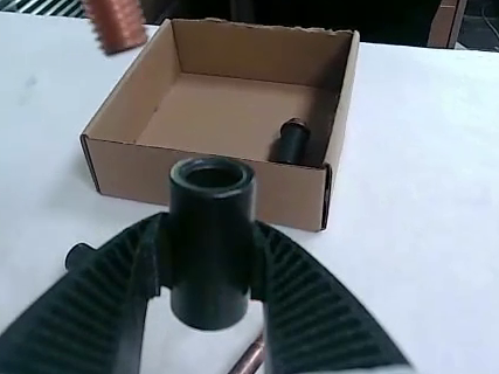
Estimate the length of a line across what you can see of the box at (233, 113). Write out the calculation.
Actual span ~ 15.5 cm
Endpoints: (109, 92), (343, 133)
Span in pixels = sqrt((343 - 109)**2 + (133 - 92)**2) = 238 px
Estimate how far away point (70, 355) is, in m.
0.086
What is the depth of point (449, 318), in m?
0.266
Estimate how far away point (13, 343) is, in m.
0.088
